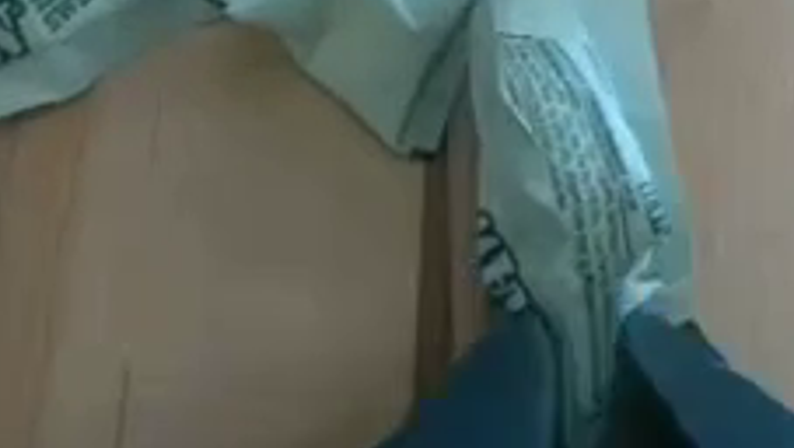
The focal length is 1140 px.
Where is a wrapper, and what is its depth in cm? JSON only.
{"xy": [610, 302], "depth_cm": 10.6}
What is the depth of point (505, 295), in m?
0.11
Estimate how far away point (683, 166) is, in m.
0.12
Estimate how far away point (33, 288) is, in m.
0.10
